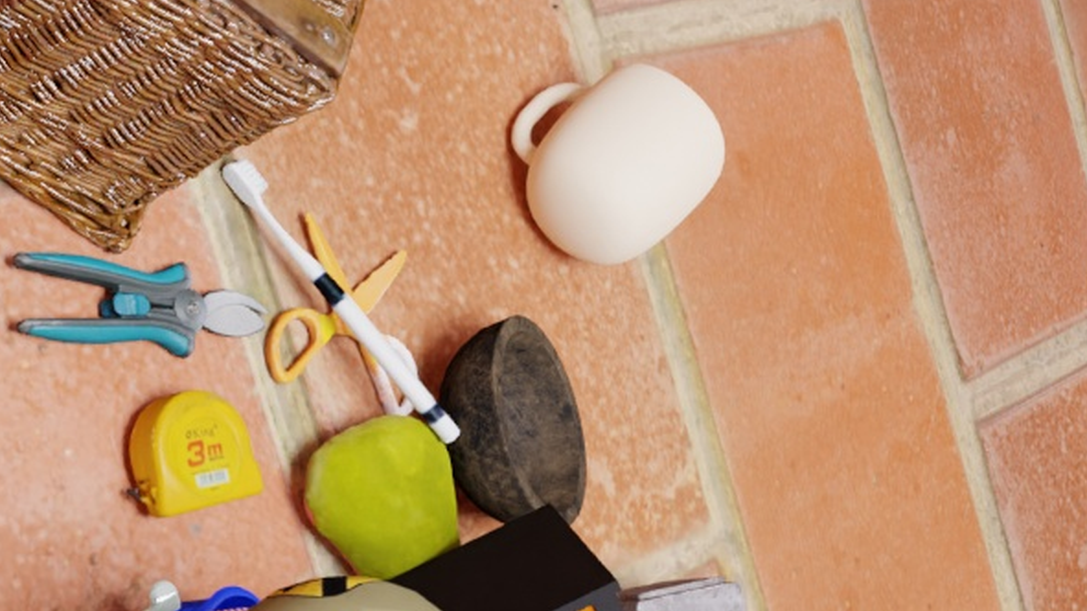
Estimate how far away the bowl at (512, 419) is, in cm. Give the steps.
Endpoints: (493, 323), (529, 513)
Physical span ~ 10.9 cm
Span in pixels = sqrt((529 - 493)**2 + (513 - 323)**2) = 193 px
Focal length ~ 1690 px
Depth = focal length * physical span / span in pixels = 1690 * 10.9 / 193 = 95.4 cm
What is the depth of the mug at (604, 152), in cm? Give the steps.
Endpoints: (509, 143), (725, 143)
Physical span ~ 13.1 cm
Span in pixels = 725 - 509 = 216 px
Depth = focal length * physical span / span in pixels = 1690 * 13.1 / 216 = 102.5 cm
